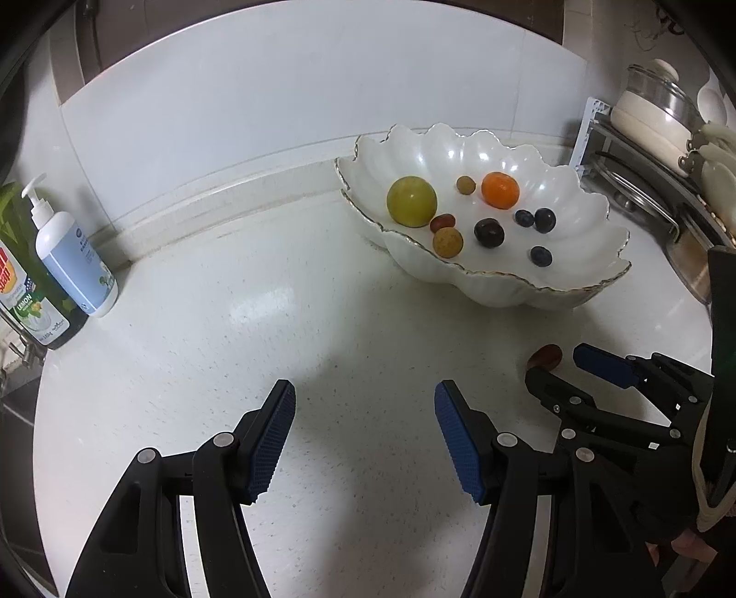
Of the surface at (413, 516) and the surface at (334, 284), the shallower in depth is the surface at (413, 516).
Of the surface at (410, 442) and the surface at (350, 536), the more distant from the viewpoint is the surface at (410, 442).
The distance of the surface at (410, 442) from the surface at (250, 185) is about 300 mm.
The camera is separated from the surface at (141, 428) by 155 mm.
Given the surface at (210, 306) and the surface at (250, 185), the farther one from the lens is the surface at (250, 185).
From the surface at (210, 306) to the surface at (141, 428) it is 123 mm.
